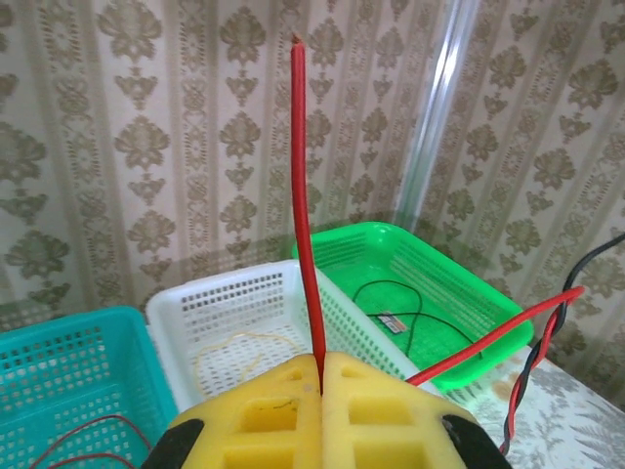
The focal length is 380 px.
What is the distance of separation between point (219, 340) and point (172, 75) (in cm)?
38.6

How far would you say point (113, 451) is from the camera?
1.426 ft

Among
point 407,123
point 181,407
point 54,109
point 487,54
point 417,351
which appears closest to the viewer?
point 181,407

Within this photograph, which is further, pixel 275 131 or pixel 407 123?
pixel 407 123

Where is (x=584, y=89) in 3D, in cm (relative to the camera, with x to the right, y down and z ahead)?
(41.6, -22.5, 58.2)

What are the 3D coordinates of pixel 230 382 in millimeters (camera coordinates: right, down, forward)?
(-120, 208, 534)

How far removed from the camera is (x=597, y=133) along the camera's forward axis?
1.907ft

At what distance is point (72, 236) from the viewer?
0.498m

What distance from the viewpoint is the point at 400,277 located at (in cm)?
79.6

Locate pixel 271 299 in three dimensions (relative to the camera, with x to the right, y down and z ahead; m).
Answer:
(-0.073, 0.107, 0.633)

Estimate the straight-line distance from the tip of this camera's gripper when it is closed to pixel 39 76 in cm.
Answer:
47.3

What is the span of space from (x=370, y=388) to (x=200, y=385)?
0.513 meters

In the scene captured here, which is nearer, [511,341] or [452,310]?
[511,341]

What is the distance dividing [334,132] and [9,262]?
514 mm

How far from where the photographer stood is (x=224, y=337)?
0.599m

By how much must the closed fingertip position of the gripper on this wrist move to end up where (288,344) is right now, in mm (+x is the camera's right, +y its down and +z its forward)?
(-45, 140, 514)

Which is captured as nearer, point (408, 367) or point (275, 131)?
point (408, 367)

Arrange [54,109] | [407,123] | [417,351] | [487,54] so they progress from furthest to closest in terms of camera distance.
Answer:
[407,123] > [487,54] > [417,351] > [54,109]

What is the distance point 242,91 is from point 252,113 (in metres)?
0.037

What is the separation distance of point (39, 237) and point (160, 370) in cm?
23.6

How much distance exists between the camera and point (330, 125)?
0.667 metres

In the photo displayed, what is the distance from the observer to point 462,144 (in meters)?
0.768

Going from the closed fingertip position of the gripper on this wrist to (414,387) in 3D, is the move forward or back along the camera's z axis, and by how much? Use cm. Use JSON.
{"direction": "back", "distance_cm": 2.0}

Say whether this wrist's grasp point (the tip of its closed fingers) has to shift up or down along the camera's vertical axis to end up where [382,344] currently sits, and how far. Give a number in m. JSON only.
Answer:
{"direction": "down", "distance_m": 0.110}

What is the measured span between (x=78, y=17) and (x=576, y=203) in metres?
0.741

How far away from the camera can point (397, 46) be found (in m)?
0.672

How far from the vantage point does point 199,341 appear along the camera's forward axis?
1.897 feet
